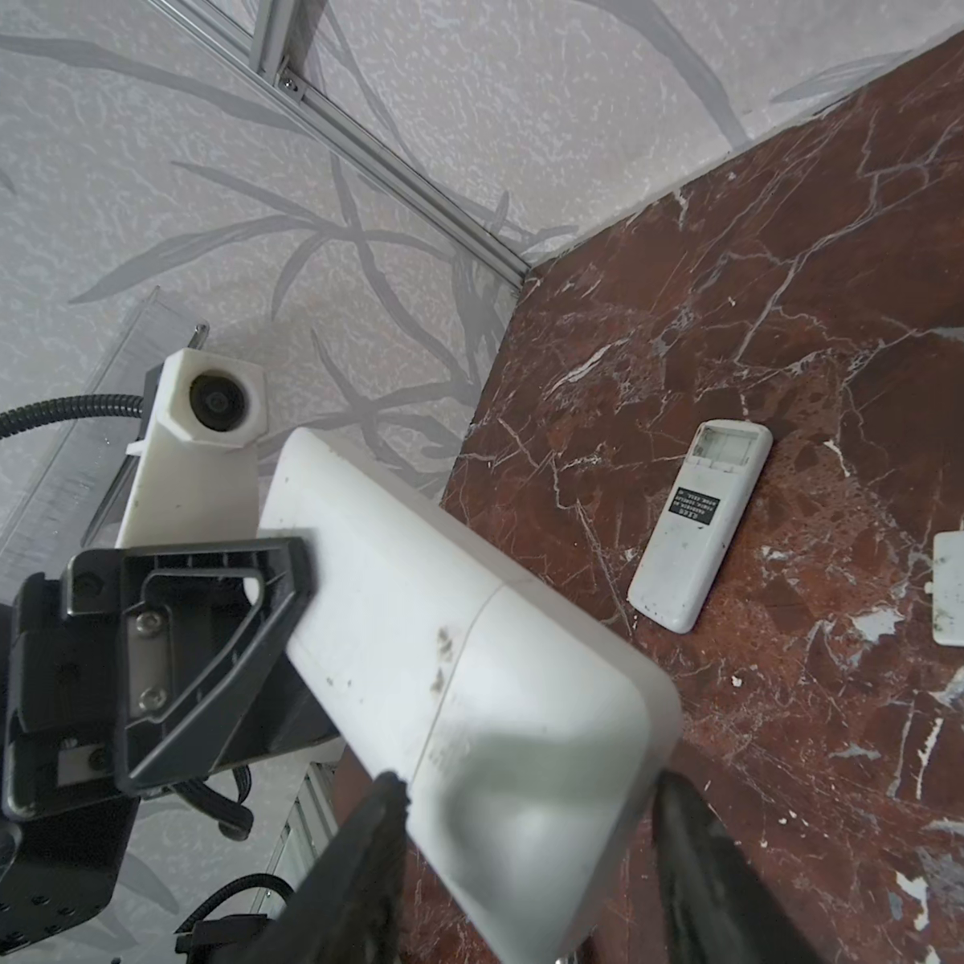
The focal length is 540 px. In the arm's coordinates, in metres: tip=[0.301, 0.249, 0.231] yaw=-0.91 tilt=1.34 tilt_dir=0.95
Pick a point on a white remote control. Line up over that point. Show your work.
White remote control: pixel (716, 479)
Going straight down, the gripper lands at: (516, 796)
Gap right in the image ≈ -0.037 m, ignoring height (the point only appears right of the landing spot because of the viewpoint)
Gap up in the image ≈ 0.213 m
Image right, in the arm's axes = (cos(yaw), sin(yaw)) = (cos(-0.91), sin(-0.91)) = (0.614, -0.790)
Image up, in the arm's axes = (-sin(yaw), cos(yaw)) = (0.790, 0.614)
Move = gap right × image right + gap up × image up = -0.037 × (0.614, -0.790) + 0.213 × (0.790, 0.614) = (0.146, 0.160) m
New position = tip + move = (0.301, 0.249) + (0.146, 0.160) = (0.447, 0.409) m
Distance to move = √(0.146² + 0.160²) = 0.217 m
Lined up already (within 0.02 m)? 0.217 ≥ 0.02, so no
